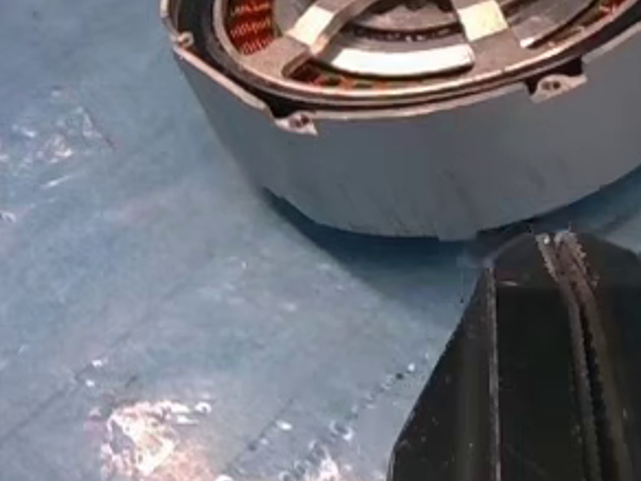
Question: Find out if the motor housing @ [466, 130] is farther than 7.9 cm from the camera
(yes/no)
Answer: yes

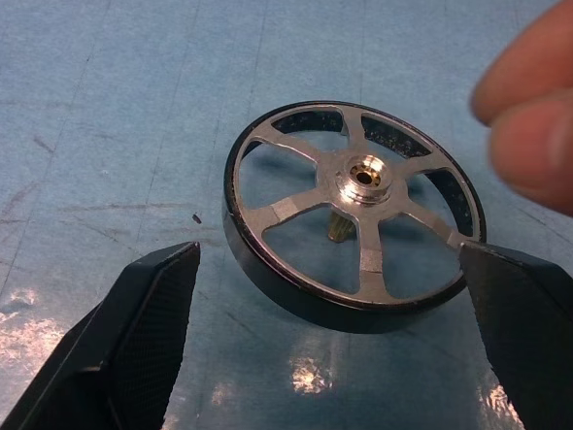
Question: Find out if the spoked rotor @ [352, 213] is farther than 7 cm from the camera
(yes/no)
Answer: yes

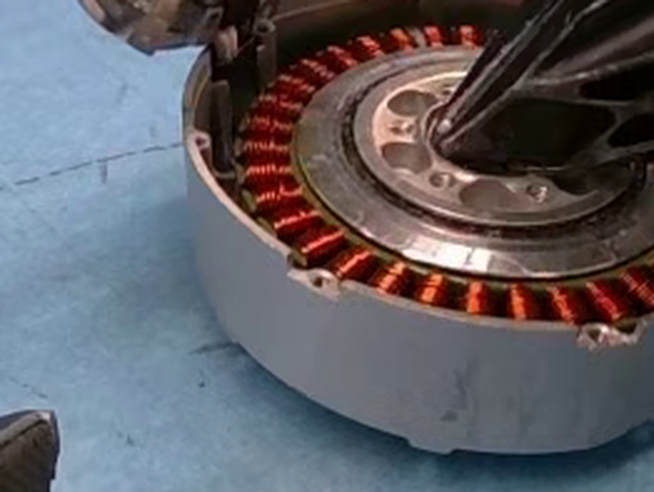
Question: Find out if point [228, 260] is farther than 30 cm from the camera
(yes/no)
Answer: no

